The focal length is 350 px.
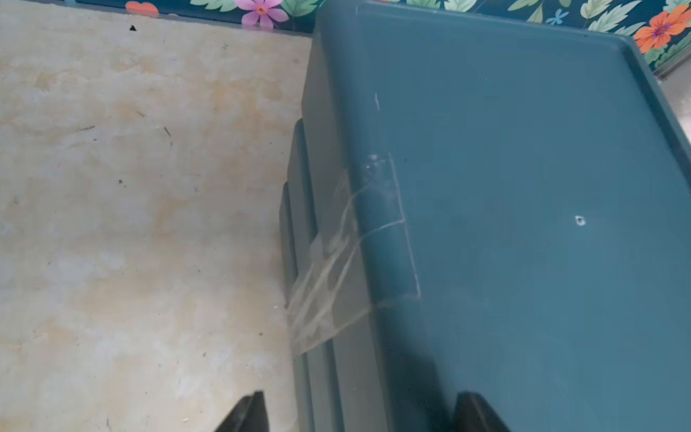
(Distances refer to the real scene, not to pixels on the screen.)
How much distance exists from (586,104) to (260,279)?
27.0cm

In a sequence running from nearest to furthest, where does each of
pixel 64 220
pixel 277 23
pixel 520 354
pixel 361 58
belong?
pixel 520 354
pixel 361 58
pixel 64 220
pixel 277 23

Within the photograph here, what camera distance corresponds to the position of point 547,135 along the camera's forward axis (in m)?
0.154

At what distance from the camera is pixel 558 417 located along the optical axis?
0.352 ft

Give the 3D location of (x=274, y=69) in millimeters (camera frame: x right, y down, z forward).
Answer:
(-82, -159, 417)

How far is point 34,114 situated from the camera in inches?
13.12

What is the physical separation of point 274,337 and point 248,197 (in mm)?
126

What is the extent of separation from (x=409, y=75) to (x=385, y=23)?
27 millimetres

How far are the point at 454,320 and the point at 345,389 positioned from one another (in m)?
0.050

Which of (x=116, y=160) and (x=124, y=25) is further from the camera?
(x=124, y=25)

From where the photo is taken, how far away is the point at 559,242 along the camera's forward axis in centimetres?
13.4

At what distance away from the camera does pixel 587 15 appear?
1.634 feet

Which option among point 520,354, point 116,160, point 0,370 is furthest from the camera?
point 116,160

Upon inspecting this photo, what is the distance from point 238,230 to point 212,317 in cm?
7.5

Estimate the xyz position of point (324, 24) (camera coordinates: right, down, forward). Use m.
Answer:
(-0.009, -0.076, 0.150)

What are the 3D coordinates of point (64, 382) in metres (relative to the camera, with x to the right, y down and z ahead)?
(-0.200, 0.112, 0.266)

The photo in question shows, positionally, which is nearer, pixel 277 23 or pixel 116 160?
pixel 116 160

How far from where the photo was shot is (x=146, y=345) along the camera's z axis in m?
0.285

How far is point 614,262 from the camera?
0.138m

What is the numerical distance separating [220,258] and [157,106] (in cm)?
16.3

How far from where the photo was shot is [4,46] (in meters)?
0.353

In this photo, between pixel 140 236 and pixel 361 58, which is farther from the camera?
pixel 140 236

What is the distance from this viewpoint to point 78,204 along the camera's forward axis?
1.025 ft
